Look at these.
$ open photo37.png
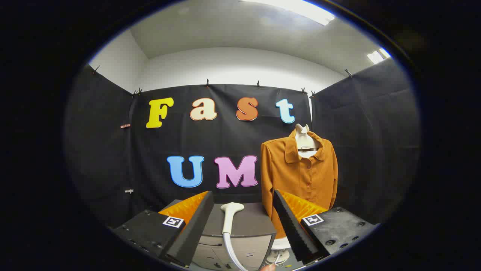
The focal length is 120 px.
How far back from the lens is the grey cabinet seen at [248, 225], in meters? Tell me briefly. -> Depth: 0.400 m.
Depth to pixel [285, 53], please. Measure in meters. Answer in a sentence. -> Its depth is about 1.404 m.
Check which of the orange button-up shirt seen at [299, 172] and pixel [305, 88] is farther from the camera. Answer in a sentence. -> Pixel [305, 88], it's more distant.
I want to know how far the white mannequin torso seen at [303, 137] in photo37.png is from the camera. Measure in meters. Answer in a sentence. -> That's 0.555 m.
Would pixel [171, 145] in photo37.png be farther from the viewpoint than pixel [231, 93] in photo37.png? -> no
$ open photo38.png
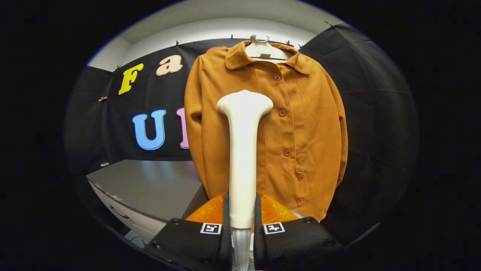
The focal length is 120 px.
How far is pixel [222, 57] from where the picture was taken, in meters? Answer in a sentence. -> I'd say 0.263 m.
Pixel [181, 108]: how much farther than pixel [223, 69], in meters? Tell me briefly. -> About 0.491 m.
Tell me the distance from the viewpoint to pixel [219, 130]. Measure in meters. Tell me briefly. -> Approximately 0.258 m.
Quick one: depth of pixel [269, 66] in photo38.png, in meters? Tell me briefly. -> Looks like 0.246 m.
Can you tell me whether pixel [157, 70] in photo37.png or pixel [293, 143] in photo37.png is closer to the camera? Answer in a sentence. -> That's pixel [293, 143] in photo37.png.
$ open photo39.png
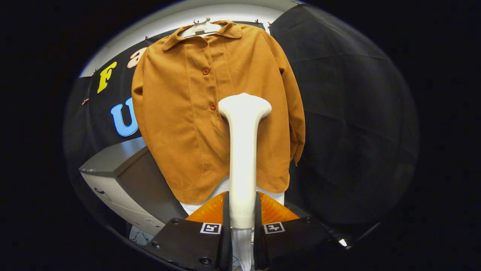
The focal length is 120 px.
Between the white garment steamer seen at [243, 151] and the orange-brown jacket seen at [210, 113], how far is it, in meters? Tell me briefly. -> About 0.166 m, straight-line.
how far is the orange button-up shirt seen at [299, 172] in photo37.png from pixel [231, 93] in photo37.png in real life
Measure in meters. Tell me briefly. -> Estimated: 0.958 m.
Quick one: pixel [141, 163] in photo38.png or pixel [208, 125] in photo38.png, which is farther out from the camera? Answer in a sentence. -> Pixel [141, 163] in photo38.png is farther.
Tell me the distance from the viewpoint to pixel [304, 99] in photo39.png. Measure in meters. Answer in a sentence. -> It's about 0.639 m away.
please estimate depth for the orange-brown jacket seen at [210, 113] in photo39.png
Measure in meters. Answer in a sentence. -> The depth is 0.266 m.
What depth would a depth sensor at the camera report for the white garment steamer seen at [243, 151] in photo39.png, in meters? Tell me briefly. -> Maybe 0.144 m.
